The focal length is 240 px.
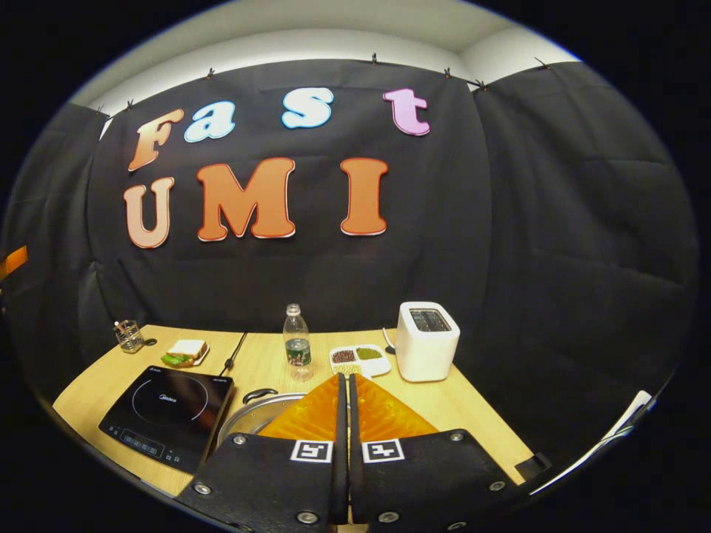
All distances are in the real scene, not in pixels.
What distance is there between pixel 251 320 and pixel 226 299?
13.3 cm

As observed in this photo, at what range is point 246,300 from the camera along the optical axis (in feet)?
2.601

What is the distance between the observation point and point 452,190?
2.780 feet

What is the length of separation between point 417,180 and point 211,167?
76.4 centimetres

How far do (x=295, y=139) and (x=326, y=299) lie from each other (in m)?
0.670

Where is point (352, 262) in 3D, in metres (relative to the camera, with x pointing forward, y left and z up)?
(0.843, 0.009, 0.016)

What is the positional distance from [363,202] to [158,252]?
829mm

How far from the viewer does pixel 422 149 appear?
807mm

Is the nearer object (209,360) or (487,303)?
(209,360)

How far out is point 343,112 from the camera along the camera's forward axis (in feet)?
2.330

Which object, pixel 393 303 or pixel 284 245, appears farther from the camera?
pixel 393 303

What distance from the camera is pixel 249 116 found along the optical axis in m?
0.656

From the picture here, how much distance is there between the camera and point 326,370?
566 millimetres

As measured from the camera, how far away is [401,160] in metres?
0.799

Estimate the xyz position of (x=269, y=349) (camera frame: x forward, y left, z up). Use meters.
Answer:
(0.656, 0.262, -0.291)

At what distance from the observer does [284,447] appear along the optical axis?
0.056m
